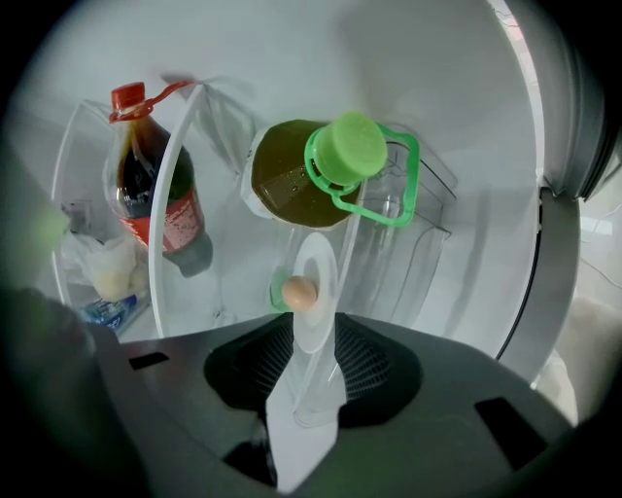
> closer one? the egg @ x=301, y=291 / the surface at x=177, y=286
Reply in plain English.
The egg @ x=301, y=291 is closest.
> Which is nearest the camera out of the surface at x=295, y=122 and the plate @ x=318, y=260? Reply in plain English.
The surface at x=295, y=122 is closest.
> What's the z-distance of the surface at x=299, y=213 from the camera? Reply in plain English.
Around 10.4 cm.
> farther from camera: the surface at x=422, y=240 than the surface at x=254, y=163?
yes
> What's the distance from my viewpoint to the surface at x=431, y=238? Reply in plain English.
Approximately 15.7 cm.
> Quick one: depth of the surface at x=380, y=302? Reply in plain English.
I'd estimate 16.0 cm.
